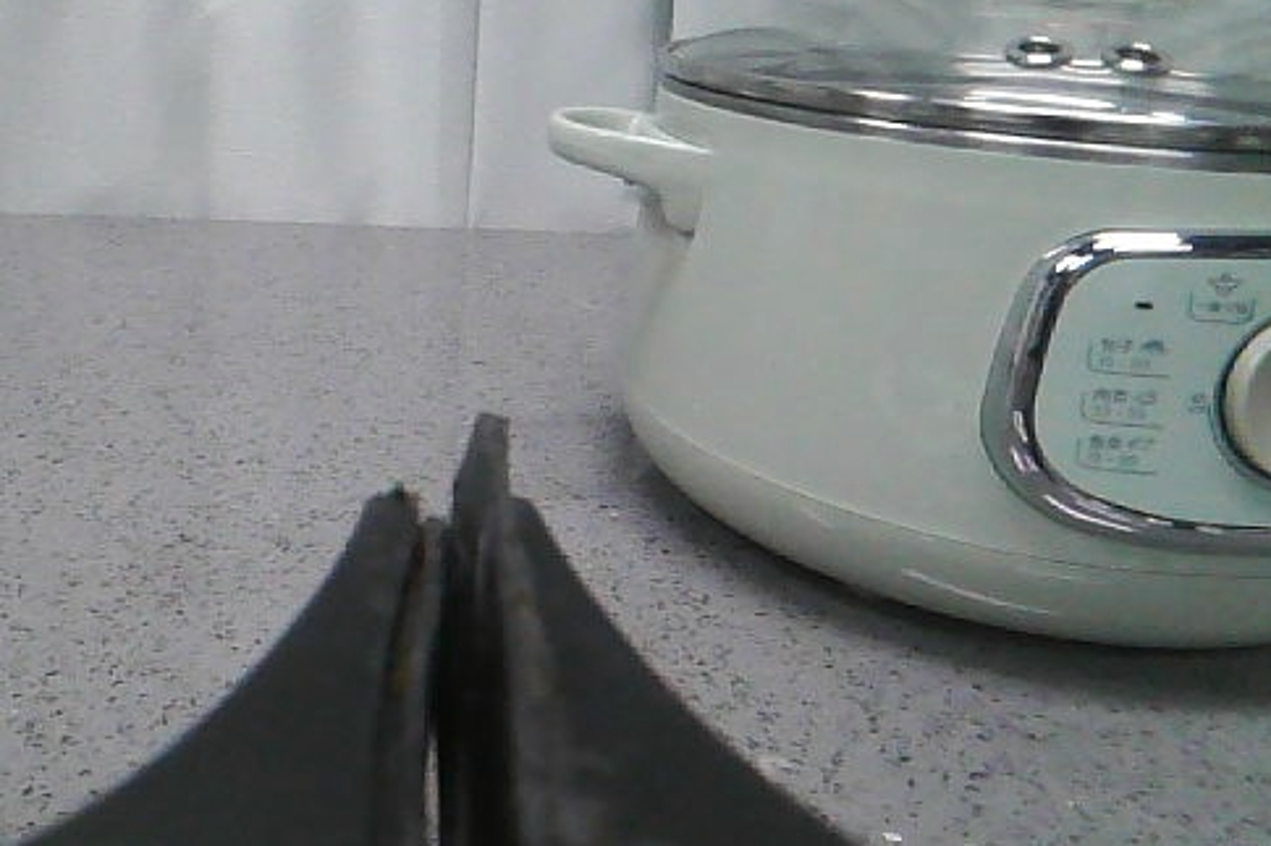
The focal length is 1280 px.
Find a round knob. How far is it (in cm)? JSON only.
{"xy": [1261, 386], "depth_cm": 27.7}
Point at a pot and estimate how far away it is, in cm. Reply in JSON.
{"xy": [965, 347], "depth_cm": 30.2}
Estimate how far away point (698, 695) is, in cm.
30.5
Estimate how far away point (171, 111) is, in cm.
77.1
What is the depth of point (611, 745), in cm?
7.6
